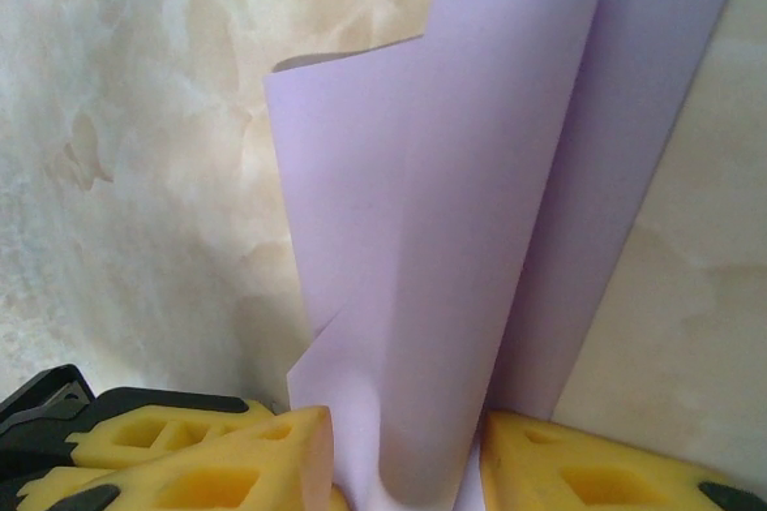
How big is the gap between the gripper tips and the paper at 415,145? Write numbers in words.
five centimetres
